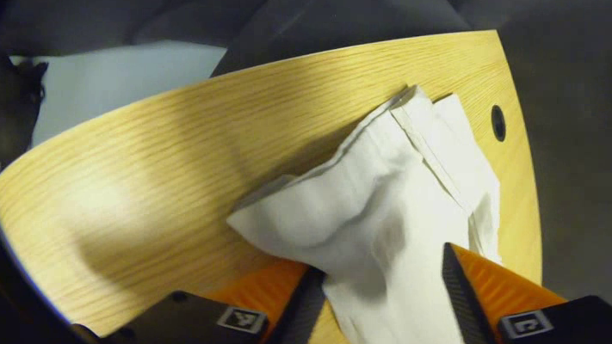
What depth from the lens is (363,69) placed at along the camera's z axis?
0.636 ft

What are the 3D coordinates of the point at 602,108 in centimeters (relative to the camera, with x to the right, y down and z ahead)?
(41.1, -8.6, 20.7)

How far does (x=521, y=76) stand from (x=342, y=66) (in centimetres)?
33.7

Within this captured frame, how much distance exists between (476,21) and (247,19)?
400mm

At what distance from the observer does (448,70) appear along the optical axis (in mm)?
246

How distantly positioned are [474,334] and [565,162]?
18.36 inches

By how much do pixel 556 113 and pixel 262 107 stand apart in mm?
433

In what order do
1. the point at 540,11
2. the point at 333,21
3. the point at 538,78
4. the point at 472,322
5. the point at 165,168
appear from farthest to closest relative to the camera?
the point at 333,21
the point at 538,78
the point at 540,11
the point at 165,168
the point at 472,322

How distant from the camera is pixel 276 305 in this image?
91mm

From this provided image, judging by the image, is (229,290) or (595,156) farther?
(595,156)

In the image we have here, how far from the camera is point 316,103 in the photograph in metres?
0.17

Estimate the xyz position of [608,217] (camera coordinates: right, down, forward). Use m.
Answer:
(0.521, 0.132, 0.265)

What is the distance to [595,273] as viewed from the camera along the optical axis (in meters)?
0.32

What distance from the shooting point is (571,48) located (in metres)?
0.20

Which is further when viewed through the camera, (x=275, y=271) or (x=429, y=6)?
(x=429, y=6)

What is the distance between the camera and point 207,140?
14.3cm

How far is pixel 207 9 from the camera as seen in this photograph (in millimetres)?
390

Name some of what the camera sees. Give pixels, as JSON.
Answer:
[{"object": "white trousers", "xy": [374, 202]}, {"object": "wooden table", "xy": [142, 175]}]
